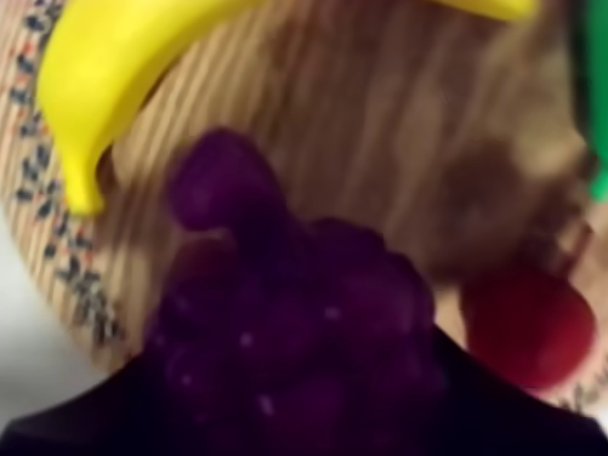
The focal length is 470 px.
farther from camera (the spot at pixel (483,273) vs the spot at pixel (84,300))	spot at pixel (84,300)
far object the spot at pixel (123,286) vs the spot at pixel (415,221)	spot at pixel (123,286)
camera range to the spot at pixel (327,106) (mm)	123
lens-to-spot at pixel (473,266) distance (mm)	136
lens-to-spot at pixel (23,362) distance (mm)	191
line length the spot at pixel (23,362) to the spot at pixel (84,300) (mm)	70
